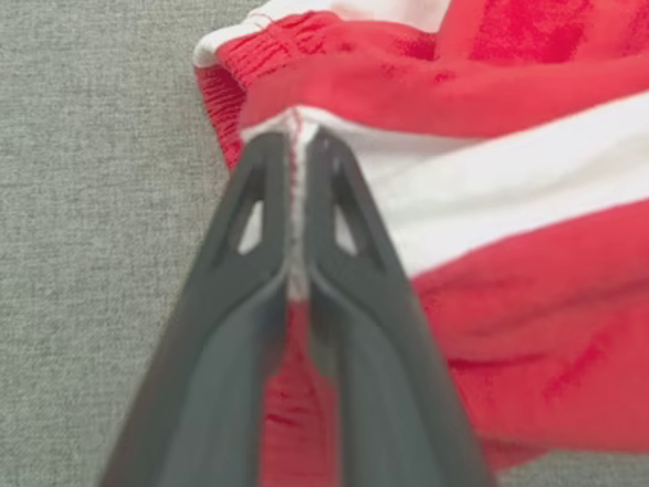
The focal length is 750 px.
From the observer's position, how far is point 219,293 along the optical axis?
79 mm

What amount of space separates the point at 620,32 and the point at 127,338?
0.16 meters

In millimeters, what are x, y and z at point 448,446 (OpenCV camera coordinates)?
(11, 17, 68)

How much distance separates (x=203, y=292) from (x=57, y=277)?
0.445 feet

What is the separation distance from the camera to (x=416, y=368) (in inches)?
2.90

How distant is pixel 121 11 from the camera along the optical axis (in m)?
0.23

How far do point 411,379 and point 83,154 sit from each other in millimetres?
163

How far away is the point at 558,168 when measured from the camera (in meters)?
0.11

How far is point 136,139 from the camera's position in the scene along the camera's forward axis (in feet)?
0.70

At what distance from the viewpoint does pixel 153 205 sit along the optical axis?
20.9 cm

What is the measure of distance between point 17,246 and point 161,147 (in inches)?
1.89

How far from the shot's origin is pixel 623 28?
208mm

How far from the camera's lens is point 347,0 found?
205 millimetres

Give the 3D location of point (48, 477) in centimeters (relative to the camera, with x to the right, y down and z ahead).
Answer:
(-6.8, 5.8, 19.1)

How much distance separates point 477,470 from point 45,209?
0.551 ft

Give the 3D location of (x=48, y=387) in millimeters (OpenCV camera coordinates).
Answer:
(-71, 37, 195)

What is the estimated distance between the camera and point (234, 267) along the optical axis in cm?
8.2
